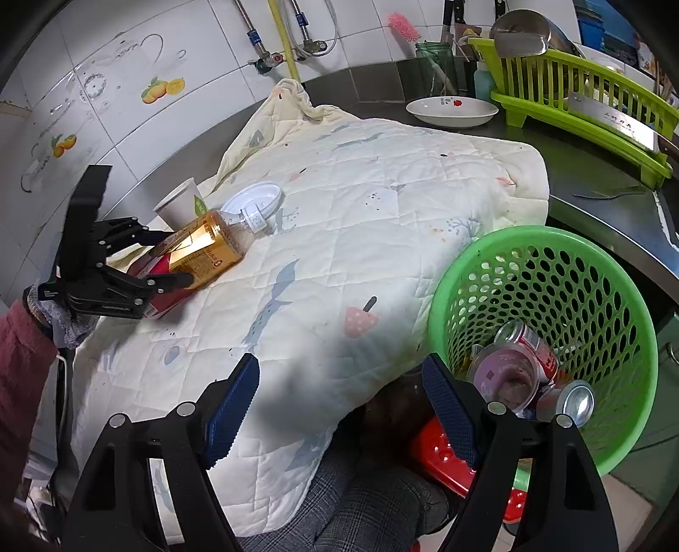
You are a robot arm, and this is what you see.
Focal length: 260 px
Behind point (468, 392), at a greater camera distance, sits point (336, 65), by 45.9 cm.
Between point (389, 418) and point (271, 365), the lens is nearest to point (271, 365).
Point (423, 155) appears at a camera distance of 30.2 cm.
Of point (157, 314) and point (257, 409), the camera is closer to point (257, 409).
Measured point to point, point (423, 155) and point (257, 409) are 34.1 cm apart.
The real-world distance between point (271, 365) and point (468, 392) is approximately 14.2 cm.
